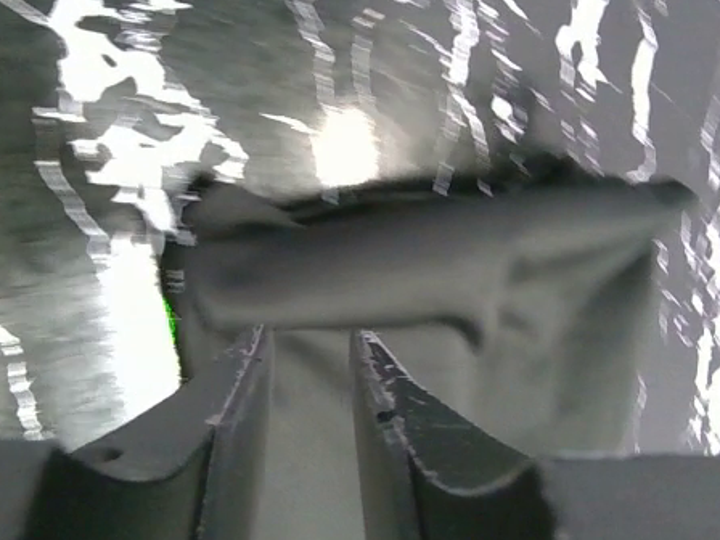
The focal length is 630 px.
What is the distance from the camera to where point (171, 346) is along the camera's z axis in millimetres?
233

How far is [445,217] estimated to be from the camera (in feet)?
0.894

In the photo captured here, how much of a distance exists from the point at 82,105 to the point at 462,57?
0.505 ft

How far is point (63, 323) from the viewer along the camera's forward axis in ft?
0.693

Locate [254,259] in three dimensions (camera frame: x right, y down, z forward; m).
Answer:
(-0.040, -0.004, 0.233)

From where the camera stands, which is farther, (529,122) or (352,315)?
(529,122)

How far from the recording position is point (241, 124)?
225 mm

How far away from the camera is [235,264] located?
230 millimetres

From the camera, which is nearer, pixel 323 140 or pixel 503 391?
pixel 323 140

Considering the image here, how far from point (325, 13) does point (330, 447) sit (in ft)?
0.573

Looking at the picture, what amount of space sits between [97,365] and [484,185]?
181mm

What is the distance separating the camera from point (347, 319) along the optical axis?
0.252 metres

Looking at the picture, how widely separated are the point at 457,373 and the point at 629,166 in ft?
0.484

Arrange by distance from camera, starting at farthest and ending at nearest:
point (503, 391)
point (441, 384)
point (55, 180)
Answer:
point (503, 391) → point (441, 384) → point (55, 180)

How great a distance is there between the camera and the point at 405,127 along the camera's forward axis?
0.855 ft

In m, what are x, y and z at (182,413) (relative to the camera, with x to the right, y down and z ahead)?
(-0.026, 0.021, 0.089)

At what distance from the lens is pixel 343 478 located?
27.5 centimetres

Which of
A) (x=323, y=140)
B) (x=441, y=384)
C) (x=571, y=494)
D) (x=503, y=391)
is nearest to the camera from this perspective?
(x=571, y=494)

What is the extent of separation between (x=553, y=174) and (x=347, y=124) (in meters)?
0.117

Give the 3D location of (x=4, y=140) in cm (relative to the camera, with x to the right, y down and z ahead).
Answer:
(-11.1, -4.1, 18.7)

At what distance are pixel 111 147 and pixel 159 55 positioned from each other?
0.114 ft

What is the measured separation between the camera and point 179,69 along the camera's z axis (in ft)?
0.685

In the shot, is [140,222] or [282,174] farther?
[282,174]
